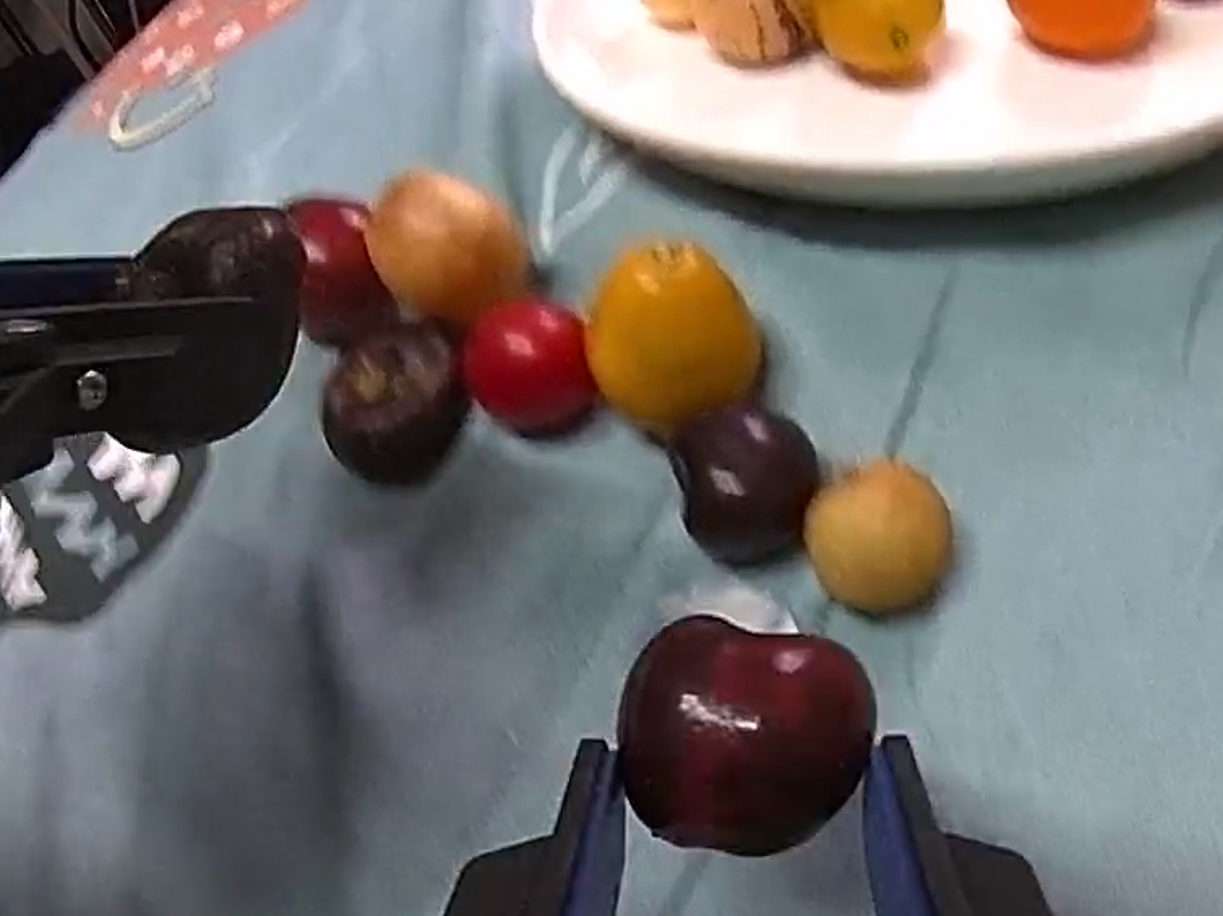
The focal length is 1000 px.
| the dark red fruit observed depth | 110 millimeters. |
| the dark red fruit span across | 30 millimeters. |
